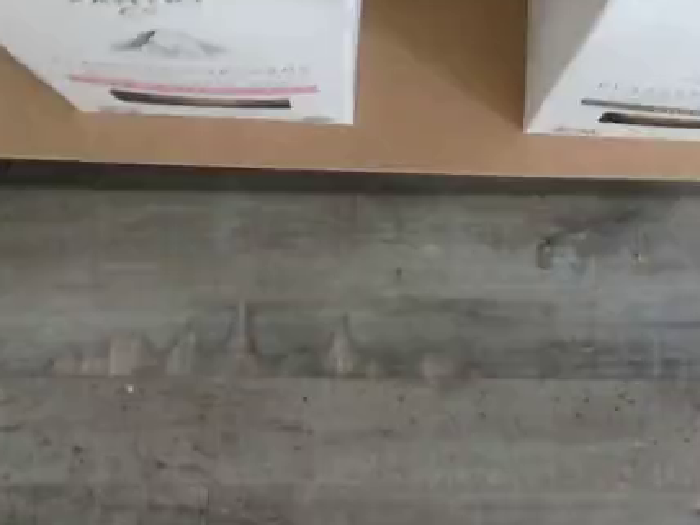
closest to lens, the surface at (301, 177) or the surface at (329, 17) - the surface at (329, 17)
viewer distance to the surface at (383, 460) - 490 mm
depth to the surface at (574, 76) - 342 mm
